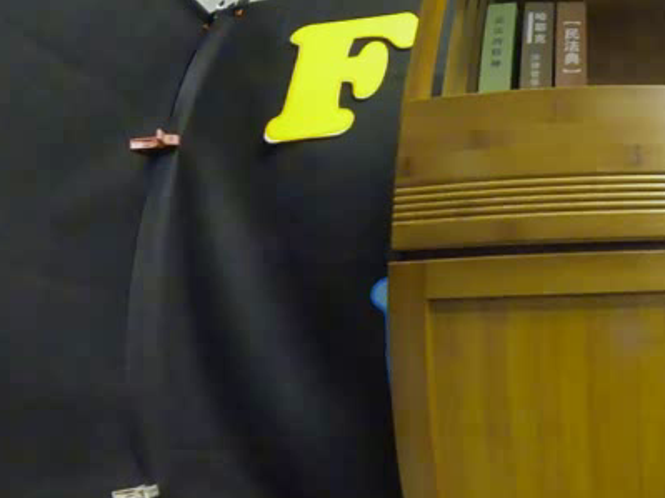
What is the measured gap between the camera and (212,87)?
3.754ft

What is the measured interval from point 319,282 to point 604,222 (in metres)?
0.643

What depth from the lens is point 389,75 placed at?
3.313 ft

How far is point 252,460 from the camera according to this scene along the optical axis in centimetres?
94.5

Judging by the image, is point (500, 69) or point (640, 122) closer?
point (640, 122)

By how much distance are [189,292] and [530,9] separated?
2.627 ft

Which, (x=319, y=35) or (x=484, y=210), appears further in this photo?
(x=319, y=35)

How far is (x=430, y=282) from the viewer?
0.410 m

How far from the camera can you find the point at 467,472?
1.229 feet

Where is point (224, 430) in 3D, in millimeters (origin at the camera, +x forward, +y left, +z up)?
(968, 236, -360)

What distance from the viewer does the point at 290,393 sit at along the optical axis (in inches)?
37.01

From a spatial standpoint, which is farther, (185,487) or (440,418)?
(185,487)

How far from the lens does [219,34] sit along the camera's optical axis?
1.203 meters

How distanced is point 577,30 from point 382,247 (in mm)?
500

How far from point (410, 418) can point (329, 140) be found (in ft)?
2.367

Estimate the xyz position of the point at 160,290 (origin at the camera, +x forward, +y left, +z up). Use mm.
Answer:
(1029, 353, -73)

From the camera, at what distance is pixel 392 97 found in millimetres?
990

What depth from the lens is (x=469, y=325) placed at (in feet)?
1.290

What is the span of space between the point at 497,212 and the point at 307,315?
0.601m

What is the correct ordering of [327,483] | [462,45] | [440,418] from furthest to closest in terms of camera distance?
[327,483], [462,45], [440,418]

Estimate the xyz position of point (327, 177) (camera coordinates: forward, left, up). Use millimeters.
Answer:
(991, 16, 146)

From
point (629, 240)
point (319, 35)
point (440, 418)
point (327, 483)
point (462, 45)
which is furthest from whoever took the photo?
point (319, 35)

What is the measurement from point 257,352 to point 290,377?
0.083 m
